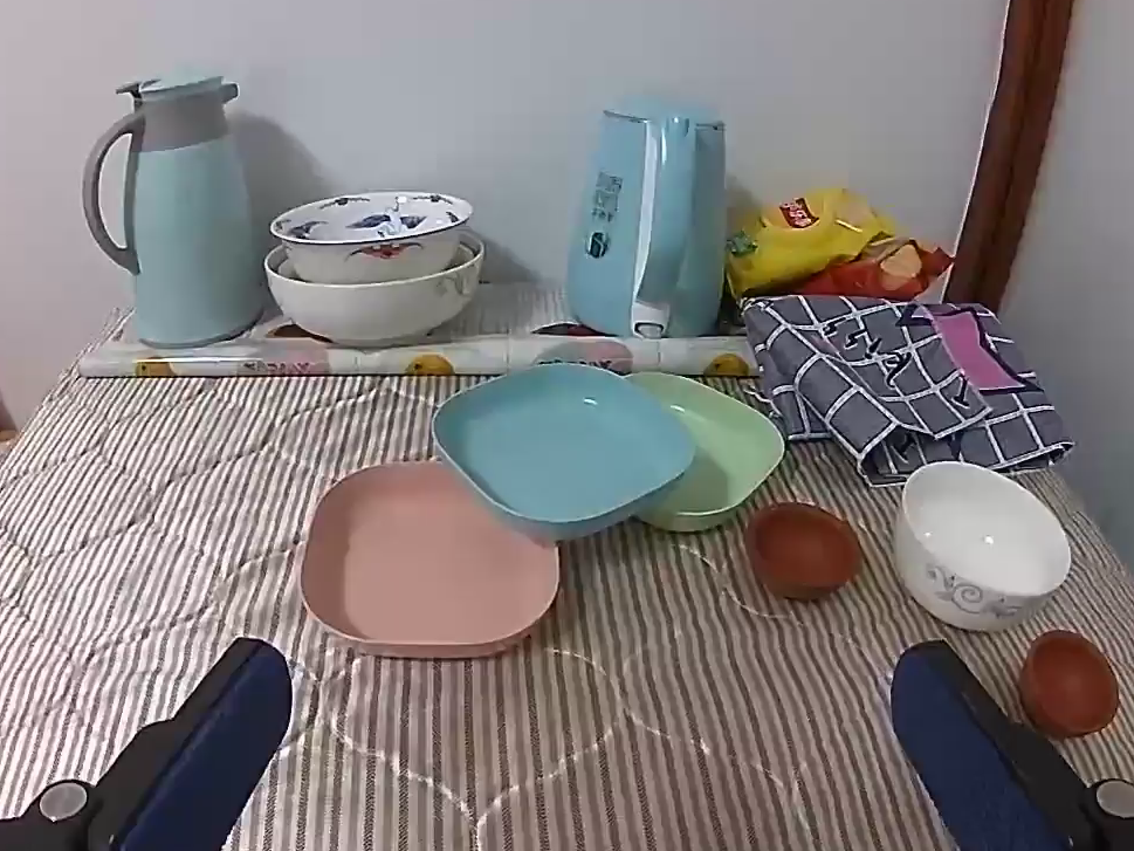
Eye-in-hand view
Carrying the green plate at <737, 443> to the pink plate at <406, 569> means a horizontal move to the left in the frame.
In this shot, the vertical image direction of the green plate at <737, 443> with respect to the blue kettle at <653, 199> is down.
Along the image's vertical axis, the pink plate at <406, 569> is displaced from the blue kettle in this direction: down.
